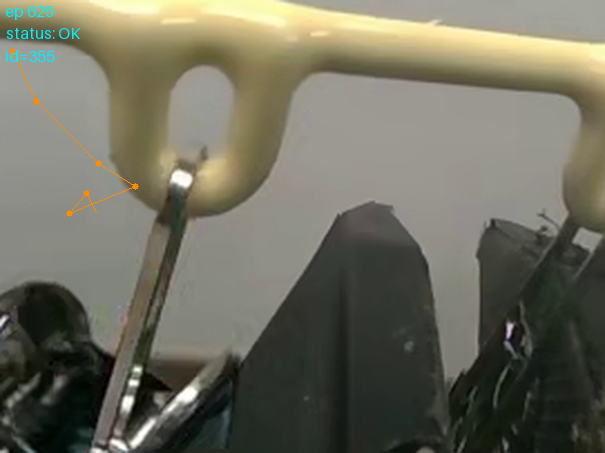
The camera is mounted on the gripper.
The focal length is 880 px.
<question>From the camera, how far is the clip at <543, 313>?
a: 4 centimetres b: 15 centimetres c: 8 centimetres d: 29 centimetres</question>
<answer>c</answer>
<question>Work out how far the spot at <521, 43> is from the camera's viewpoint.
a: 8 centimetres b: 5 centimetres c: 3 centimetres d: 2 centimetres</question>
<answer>a</answer>
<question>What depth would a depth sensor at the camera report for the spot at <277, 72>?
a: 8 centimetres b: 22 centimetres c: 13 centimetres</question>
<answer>a</answer>
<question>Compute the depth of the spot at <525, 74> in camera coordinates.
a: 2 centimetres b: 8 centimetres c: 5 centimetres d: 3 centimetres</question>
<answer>b</answer>
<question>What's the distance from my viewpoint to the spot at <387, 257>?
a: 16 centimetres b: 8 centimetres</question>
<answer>b</answer>
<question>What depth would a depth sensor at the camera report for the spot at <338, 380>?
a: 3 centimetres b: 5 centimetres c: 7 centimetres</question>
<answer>c</answer>
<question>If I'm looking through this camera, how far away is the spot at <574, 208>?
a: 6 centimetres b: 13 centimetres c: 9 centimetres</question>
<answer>c</answer>
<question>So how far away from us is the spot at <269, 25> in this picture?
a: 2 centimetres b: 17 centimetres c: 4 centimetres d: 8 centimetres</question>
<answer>d</answer>
